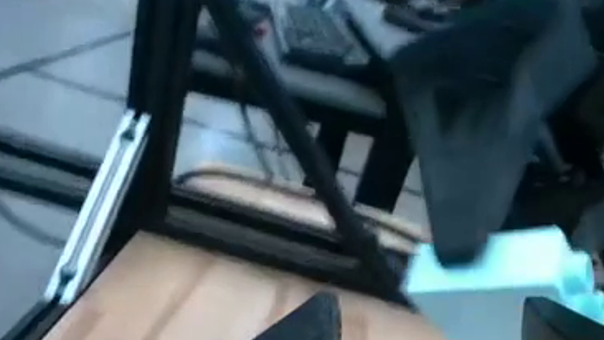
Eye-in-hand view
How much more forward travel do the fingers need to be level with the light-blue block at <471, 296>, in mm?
The light-blue block at <471, 296>: 17 millimeters.
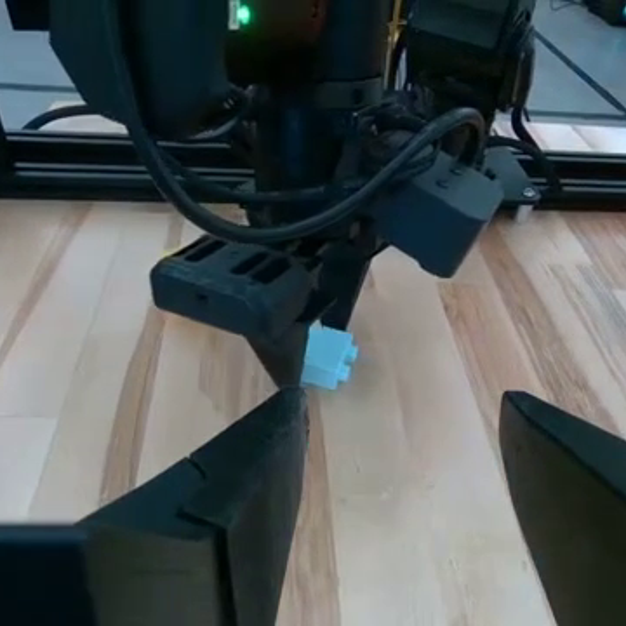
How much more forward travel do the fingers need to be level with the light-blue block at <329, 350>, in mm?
The light-blue block at <329, 350>: 193 millimeters.
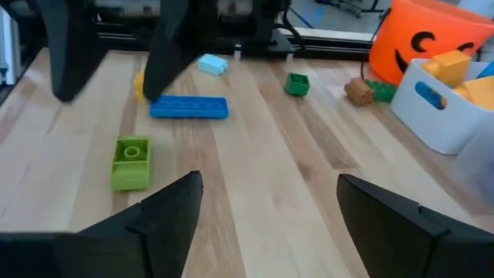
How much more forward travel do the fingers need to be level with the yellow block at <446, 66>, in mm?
The yellow block at <446, 66>: 290 millimeters.
